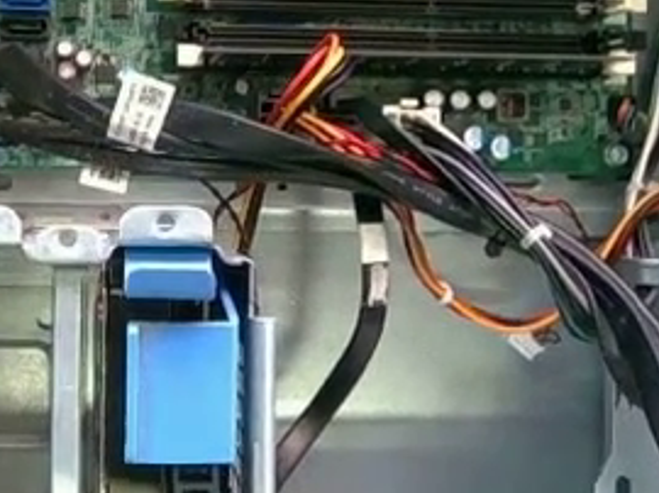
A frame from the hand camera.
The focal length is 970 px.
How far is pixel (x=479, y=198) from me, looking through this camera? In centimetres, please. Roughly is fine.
Around 28 cm
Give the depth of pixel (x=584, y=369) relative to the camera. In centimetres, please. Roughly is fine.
Around 37 cm
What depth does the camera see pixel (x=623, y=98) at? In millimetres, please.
Around 342 mm
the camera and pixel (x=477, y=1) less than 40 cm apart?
Yes
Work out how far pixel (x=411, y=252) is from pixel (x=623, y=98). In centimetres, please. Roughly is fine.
Around 9 cm
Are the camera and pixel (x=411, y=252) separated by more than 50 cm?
No
